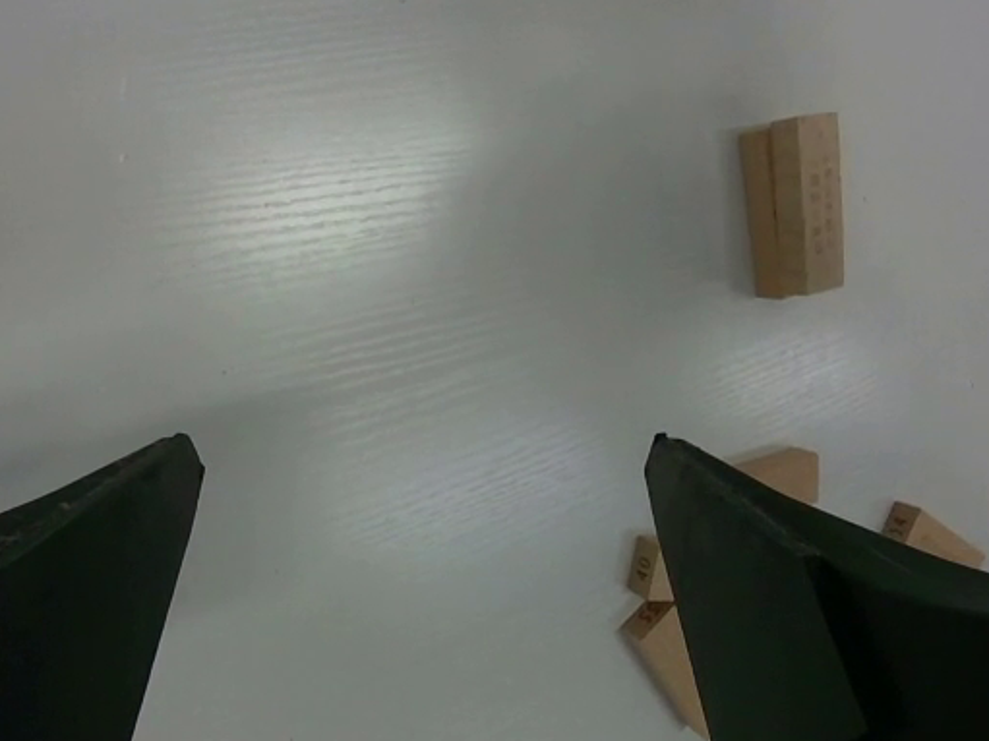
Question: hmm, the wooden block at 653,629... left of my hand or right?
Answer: right

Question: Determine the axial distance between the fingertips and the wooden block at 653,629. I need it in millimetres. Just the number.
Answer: 40

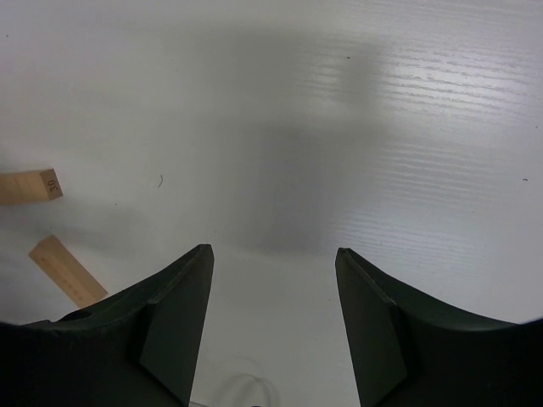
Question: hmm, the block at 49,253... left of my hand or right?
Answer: left

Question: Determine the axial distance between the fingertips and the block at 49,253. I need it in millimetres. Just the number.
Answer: 84

